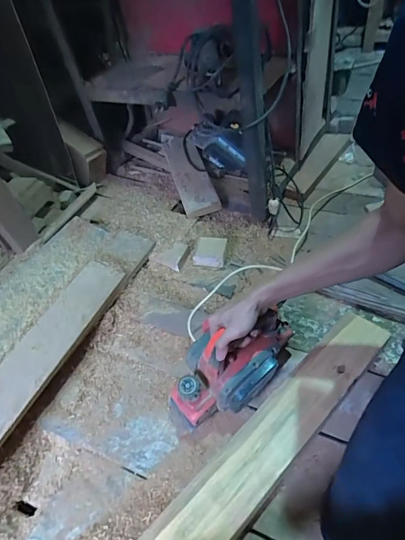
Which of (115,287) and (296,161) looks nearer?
(115,287)

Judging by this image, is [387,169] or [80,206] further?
[80,206]

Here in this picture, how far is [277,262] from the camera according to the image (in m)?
0.906

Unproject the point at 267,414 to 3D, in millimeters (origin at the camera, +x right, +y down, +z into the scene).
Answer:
(114, 255, 609)

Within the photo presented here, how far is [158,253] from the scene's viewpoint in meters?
0.913

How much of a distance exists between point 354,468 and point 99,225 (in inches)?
32.84

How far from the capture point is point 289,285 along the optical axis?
53.9 centimetres

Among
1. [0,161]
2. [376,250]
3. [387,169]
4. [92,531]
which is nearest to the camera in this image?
[387,169]

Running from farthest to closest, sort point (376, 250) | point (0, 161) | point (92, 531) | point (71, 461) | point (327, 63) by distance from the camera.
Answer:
point (327, 63) > point (0, 161) > point (71, 461) > point (92, 531) > point (376, 250)

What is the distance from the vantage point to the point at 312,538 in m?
0.544

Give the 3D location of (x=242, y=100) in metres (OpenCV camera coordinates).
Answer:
(0.092, -0.390, 0.806)

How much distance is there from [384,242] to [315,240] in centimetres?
53.9

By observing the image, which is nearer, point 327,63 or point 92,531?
point 92,531

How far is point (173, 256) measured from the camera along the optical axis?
903 mm

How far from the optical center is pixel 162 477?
619mm

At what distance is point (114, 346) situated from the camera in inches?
31.50

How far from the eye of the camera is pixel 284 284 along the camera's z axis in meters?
0.540

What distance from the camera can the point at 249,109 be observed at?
829 millimetres

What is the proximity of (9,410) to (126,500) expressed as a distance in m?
0.267

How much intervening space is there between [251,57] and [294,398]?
691mm

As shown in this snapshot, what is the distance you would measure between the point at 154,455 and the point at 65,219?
2.264ft

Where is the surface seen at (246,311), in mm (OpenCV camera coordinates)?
(70, 66, 547)

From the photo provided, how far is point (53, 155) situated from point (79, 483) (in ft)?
2.965
